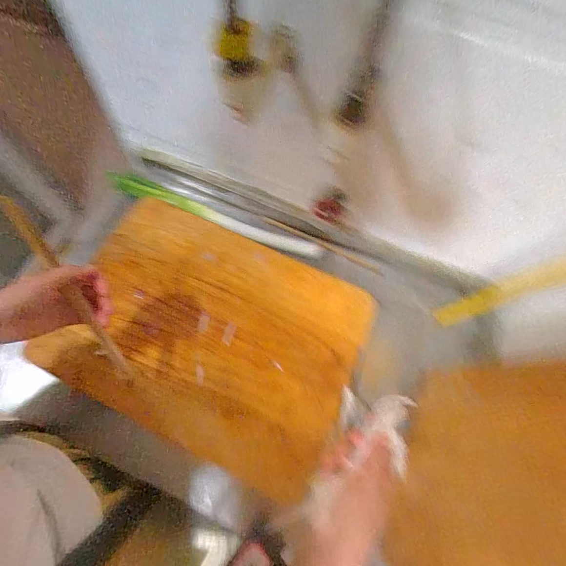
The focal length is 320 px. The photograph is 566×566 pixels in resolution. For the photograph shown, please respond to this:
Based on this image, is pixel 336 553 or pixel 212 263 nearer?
pixel 336 553

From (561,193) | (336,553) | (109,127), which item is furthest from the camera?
(109,127)

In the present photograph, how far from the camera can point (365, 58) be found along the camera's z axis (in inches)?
11.94

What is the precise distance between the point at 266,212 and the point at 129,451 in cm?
42.7

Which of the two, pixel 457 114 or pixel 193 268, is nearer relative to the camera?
pixel 457 114

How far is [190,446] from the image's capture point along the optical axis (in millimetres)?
436

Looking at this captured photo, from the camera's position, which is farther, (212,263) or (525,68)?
(212,263)

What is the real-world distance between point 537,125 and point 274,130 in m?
0.310

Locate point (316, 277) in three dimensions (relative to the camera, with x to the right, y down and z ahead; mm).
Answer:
(54, -9, 518)

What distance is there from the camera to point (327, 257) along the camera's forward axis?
22.58 inches

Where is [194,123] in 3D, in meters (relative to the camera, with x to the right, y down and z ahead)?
(-0.133, -0.240, 0.488)

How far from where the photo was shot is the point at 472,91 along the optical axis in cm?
33.6

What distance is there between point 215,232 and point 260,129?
0.602ft

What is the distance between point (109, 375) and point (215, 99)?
398 mm

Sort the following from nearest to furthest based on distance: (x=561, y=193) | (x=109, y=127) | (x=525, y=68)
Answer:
(x=525, y=68), (x=561, y=193), (x=109, y=127)

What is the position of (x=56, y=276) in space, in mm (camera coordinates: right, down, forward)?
(-251, -7, 358)

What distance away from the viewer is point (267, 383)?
456 millimetres

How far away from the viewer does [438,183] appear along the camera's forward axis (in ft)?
1.467

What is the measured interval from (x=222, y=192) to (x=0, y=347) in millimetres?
407

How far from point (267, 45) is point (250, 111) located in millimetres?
168

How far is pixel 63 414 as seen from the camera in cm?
43.7

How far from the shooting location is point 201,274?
51.7 centimetres

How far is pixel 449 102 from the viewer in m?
0.345
